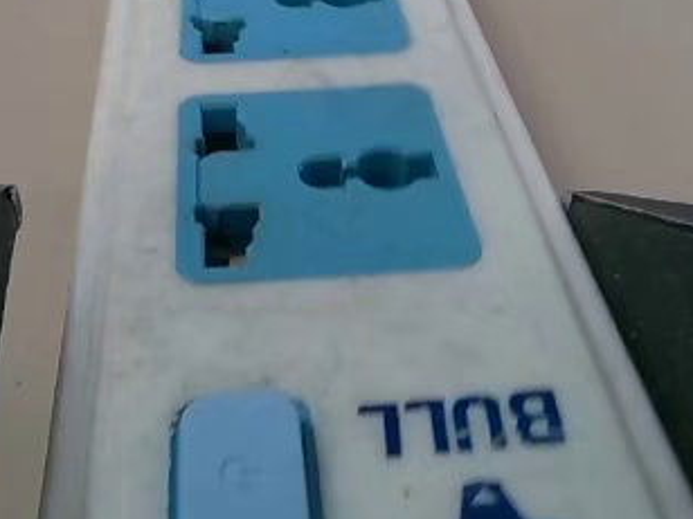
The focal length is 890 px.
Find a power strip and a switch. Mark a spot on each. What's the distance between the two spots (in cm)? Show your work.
Power strip: pixel (347, 378), depth ≈ 7.8 cm
Switch: pixel (241, 511), depth ≈ 6.7 cm
Offset across the image ≈ 1.2 cm
Depth offset = 7.8 − 6.7 = 1.1 cm
Straight-line distance = √(offset across the image² + depth offset²) = √(1.2² + 1.1²) = 1.6 cm
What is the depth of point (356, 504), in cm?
6.9
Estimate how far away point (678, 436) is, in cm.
7.7
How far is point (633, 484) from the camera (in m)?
0.071
